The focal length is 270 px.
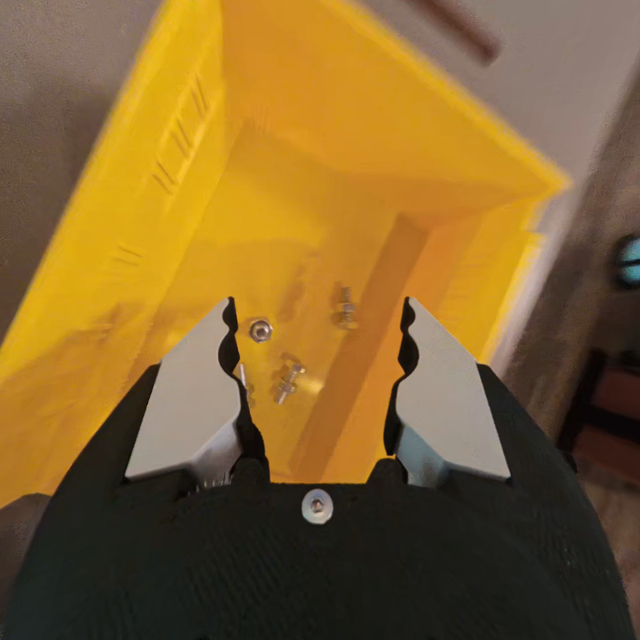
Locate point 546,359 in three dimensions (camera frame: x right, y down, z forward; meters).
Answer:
(0.967, 0.170, 1.144)

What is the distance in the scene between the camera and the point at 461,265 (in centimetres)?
19.7

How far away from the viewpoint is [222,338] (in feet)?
0.331

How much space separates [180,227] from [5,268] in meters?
0.124

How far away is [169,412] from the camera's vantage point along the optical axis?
0.073 m

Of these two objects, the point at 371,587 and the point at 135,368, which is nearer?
the point at 371,587

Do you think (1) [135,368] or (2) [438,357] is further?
(1) [135,368]

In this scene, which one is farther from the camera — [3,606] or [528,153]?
[3,606]

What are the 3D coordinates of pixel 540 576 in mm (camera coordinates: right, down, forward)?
(35, 41, 43)

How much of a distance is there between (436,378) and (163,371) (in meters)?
0.086

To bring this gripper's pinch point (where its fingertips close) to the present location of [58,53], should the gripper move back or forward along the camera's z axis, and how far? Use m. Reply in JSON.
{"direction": "forward", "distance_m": 0.028}

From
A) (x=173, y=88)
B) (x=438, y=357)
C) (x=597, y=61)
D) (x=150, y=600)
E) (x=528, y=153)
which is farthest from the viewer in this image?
(x=597, y=61)

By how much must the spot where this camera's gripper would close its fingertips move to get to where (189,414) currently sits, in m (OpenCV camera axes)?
(-0.035, 0.039, -0.081)

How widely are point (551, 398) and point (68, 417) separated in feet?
5.125

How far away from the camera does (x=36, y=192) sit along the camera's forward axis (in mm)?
186

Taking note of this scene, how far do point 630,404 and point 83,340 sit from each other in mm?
1645

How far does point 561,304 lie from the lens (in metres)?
1.136

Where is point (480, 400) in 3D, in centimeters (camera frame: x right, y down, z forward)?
(4.5, 2.3, 7.6)

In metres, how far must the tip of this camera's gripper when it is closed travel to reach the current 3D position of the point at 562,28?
0.378

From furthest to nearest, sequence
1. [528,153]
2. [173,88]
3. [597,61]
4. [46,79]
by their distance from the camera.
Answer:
[597,61]
[46,79]
[528,153]
[173,88]

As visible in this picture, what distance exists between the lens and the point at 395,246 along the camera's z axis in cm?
24.8

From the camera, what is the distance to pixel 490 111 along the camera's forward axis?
25.6 cm

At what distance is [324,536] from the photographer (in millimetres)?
46

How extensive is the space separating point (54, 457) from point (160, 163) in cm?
18.0

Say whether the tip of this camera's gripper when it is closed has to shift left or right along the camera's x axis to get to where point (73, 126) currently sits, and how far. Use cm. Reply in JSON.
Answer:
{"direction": "left", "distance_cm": 17.2}

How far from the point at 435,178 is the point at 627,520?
2172mm

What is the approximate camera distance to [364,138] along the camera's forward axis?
183mm
